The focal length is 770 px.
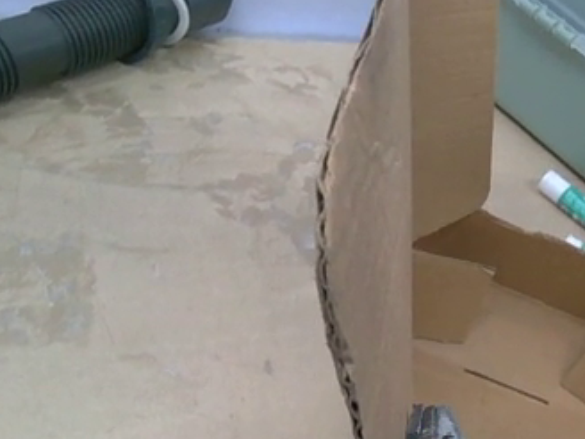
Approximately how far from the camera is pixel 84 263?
474 millimetres

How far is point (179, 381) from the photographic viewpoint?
0.42 m

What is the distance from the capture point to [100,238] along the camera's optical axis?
0.49 metres

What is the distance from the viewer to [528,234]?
457 millimetres

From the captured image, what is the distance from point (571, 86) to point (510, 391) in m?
0.28

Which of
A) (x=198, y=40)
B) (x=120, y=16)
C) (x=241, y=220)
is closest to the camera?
(x=241, y=220)

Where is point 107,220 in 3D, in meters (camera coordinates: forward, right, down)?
(0.501, -0.108, 0.002)

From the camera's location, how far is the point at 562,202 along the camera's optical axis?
0.59m

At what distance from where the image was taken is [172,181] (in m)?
0.54

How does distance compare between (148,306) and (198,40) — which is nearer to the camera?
(148,306)

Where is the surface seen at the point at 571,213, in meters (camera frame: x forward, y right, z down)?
(0.591, 0.224, -0.007)

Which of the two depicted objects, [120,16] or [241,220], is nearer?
[241,220]

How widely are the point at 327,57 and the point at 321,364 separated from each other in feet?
1.07

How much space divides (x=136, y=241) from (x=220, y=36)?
0.25 meters

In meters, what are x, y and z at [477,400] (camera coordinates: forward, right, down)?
(0.442, 0.110, 0.108)

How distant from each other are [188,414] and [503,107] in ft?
1.36

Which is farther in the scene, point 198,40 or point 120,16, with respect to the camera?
point 198,40

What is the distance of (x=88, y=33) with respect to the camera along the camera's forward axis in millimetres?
572

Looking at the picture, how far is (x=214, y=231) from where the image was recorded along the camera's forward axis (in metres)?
0.51

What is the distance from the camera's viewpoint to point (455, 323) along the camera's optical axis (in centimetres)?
46.4

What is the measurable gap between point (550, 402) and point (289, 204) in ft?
0.73

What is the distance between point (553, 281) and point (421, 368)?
10.6 centimetres

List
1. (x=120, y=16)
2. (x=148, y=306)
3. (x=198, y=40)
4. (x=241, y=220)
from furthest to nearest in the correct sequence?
(x=198, y=40) → (x=120, y=16) → (x=241, y=220) → (x=148, y=306)
